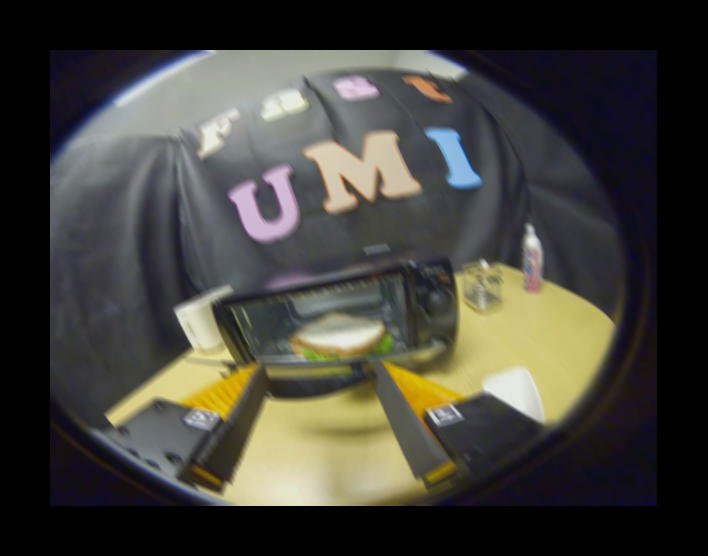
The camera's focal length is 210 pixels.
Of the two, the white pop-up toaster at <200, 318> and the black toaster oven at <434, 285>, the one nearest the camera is the black toaster oven.
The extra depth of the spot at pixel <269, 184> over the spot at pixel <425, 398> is fifty-nine centimetres.
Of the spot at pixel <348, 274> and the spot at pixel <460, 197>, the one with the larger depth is the spot at pixel <460, 197>.
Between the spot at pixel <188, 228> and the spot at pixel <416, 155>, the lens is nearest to the spot at pixel <416, 155>.
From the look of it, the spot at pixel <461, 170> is sixty-one centimetres from the camera.
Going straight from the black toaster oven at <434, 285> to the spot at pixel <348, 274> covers ten centimetres.
